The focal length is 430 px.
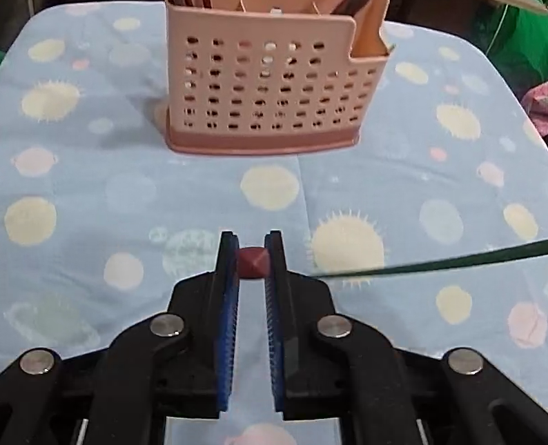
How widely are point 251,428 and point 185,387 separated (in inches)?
8.16

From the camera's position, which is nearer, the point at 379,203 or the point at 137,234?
the point at 137,234

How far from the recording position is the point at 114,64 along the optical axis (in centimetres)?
41.5

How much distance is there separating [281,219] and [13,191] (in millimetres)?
227

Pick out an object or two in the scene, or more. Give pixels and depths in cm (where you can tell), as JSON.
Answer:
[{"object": "worktop", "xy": [85, 210], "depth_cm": 31.6}, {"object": "pink basket", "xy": [272, 92], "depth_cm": 32.2}, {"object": "red chopstick", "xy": [252, 261]}]

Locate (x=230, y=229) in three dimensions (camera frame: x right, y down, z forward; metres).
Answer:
(-0.034, 0.006, 0.332)

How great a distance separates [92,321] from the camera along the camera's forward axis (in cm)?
27.1

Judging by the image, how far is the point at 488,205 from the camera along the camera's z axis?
1.276 feet

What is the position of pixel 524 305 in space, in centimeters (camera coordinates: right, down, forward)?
(22.3, 8.6, 33.2)

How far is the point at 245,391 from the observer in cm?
26.7

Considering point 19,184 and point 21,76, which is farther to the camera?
point 21,76

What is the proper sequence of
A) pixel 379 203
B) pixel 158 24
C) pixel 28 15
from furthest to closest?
1. pixel 28 15
2. pixel 158 24
3. pixel 379 203

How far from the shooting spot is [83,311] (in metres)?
0.273

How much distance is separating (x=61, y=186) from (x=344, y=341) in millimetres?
309

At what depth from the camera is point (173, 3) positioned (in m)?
0.251

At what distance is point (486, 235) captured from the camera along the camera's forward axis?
1.208 feet

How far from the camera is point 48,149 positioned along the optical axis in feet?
1.107

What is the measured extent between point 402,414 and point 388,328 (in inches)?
10.14
